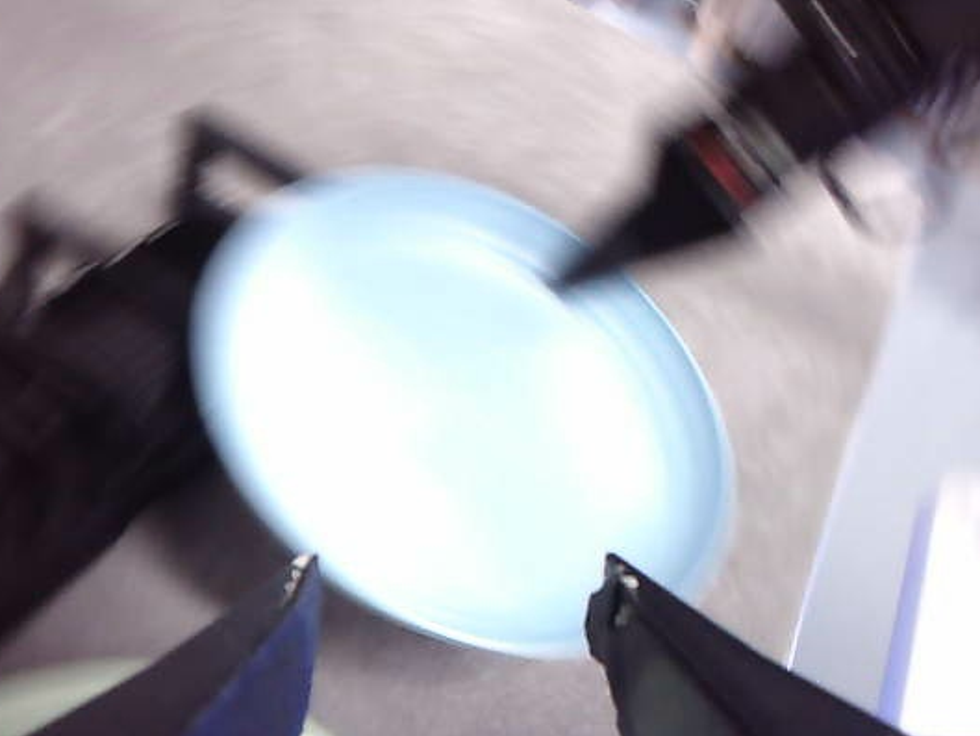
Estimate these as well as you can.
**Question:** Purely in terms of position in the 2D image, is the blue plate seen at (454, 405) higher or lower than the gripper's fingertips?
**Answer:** higher

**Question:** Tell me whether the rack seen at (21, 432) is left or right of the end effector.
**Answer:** left

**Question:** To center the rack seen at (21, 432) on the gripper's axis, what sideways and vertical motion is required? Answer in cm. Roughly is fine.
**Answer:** left by 15 centimeters, down by 3 centimeters

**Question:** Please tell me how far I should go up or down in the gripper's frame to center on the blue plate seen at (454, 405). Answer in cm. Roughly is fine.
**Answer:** down by 5 centimeters

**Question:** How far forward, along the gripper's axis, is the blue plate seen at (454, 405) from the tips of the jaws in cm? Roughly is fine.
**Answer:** 22 centimeters

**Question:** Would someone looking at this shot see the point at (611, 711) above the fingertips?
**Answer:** no

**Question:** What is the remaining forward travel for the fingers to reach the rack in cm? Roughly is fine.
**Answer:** 15 centimeters

